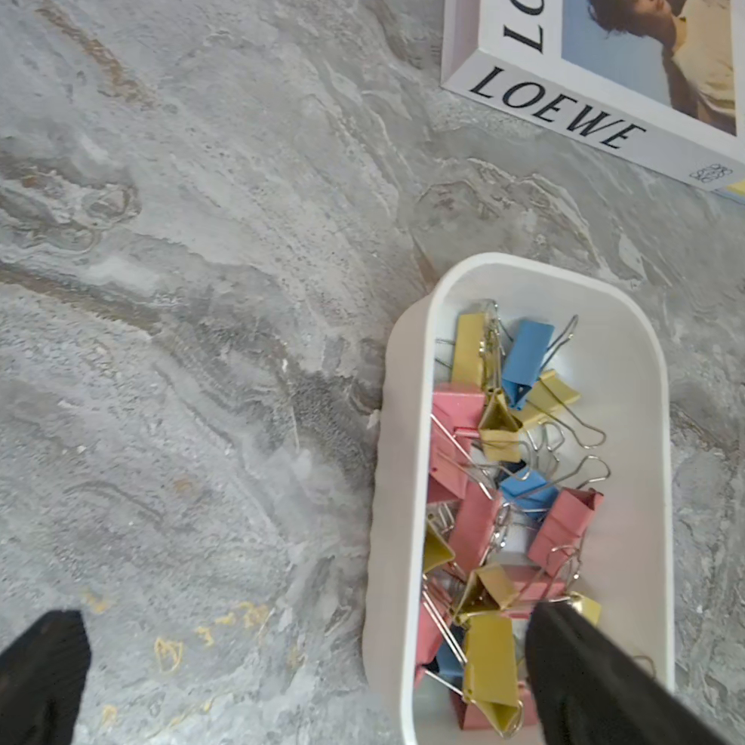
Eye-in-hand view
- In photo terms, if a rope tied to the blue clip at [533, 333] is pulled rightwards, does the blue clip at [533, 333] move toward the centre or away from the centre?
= away from the centre
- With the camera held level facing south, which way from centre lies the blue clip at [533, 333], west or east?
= west
